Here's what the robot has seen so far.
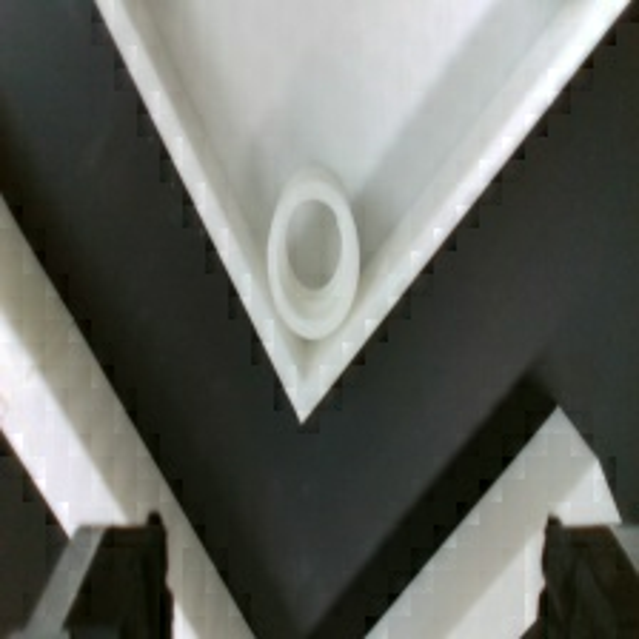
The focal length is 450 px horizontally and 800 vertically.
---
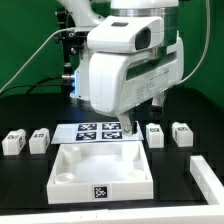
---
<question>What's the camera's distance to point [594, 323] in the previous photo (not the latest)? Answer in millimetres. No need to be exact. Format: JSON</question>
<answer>{"result_mm": 198}</answer>
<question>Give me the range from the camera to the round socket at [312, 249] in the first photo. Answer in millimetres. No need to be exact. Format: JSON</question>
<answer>{"result_mm": 185}</answer>
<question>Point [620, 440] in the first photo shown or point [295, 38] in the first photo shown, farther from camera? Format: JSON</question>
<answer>{"result": "point [620, 440] in the first photo shown"}</answer>
